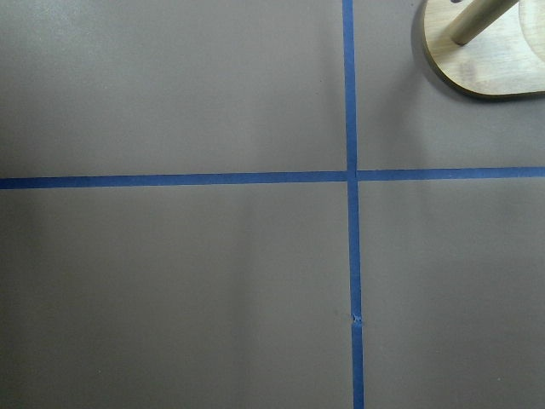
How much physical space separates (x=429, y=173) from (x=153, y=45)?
28.2 cm

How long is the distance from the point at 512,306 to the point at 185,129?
1.135 ft

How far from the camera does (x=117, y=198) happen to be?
36.2 cm

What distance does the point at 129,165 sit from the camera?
1.189ft

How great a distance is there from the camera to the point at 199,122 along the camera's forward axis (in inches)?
14.37

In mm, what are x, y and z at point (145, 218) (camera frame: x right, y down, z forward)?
(-117, 11, 362)

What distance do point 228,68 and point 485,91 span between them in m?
0.24

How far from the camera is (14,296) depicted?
1.172ft

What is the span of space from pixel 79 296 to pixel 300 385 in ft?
0.71

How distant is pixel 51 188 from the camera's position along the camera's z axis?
360 mm

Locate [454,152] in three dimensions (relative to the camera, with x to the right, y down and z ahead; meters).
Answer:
(0.170, -0.050, 0.371)

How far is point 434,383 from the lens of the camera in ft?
1.20

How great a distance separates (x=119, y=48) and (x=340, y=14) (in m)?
0.21

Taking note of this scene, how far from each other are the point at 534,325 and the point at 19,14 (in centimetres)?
55.9

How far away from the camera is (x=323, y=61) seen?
369mm

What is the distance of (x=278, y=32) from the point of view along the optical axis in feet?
1.21

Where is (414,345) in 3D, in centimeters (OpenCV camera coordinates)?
(13.1, 12.8, 36.6)

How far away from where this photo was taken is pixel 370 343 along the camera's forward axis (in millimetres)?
365
